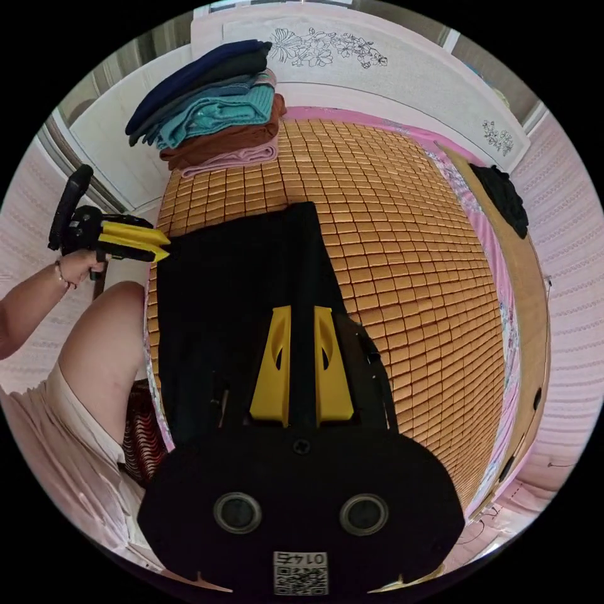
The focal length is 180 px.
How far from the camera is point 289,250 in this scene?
0.26 metres

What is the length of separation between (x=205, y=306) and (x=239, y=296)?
55 millimetres

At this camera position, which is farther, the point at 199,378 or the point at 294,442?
the point at 199,378

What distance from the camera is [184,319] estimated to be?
23.1 centimetres

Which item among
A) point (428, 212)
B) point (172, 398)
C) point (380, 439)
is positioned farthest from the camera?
point (428, 212)

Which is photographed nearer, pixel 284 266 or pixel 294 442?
pixel 294 442

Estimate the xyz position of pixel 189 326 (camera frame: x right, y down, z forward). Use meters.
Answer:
(-0.170, 0.026, 0.230)

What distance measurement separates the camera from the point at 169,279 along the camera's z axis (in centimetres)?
23.8

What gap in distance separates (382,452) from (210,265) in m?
0.29

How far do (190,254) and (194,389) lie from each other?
0.21m

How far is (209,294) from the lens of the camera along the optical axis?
0.24m

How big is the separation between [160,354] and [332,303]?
28.0 centimetres

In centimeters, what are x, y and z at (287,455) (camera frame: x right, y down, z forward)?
(-0.5, 4.3, 4.1)

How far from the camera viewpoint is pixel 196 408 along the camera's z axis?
20.9 centimetres

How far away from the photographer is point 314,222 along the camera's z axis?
273mm

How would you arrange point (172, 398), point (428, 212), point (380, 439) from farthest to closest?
point (428, 212)
point (172, 398)
point (380, 439)

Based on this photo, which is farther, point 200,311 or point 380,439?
point 200,311

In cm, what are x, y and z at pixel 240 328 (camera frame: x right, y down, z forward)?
(-8.9, 2.7, 23.7)

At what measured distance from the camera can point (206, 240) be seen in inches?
10.12

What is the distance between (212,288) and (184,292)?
0.05 metres

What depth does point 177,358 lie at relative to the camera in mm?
219

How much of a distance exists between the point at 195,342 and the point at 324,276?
0.21 meters

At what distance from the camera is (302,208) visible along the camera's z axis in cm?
27.7
